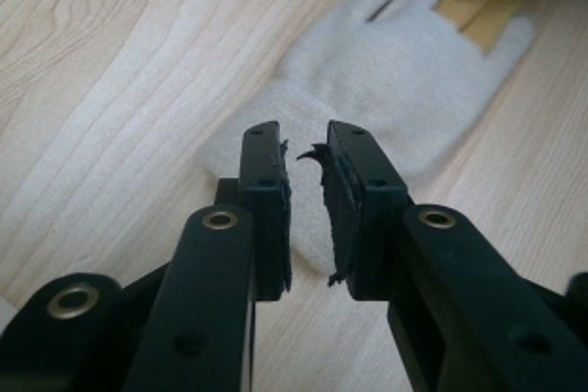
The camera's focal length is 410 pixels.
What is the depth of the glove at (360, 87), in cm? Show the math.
Physical size ≈ 9.3 cm
Endpoints: (302, 34), (442, 162)
Apparent size = √((442 - 302)² + (162 - 34)²) = 190 px
Distance from the camera = focal length · physical size / apparent size = 410 · 9.3 / 190 = 20.1 cm
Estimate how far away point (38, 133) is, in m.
0.172
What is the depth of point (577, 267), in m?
0.184
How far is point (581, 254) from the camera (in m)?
0.187
